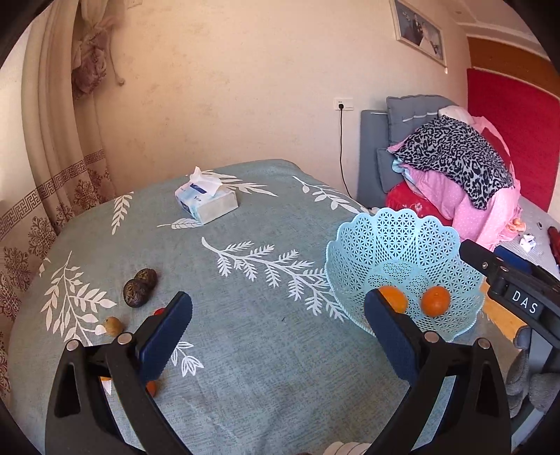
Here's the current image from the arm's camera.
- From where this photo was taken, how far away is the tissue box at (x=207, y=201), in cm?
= 39.7
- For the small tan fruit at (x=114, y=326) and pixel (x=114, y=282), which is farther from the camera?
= pixel (x=114, y=282)
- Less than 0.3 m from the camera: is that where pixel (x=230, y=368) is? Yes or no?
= yes
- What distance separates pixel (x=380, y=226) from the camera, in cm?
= 30.2
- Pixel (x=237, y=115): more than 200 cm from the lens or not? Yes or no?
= no
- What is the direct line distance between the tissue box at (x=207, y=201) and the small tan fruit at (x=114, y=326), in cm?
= 27.9
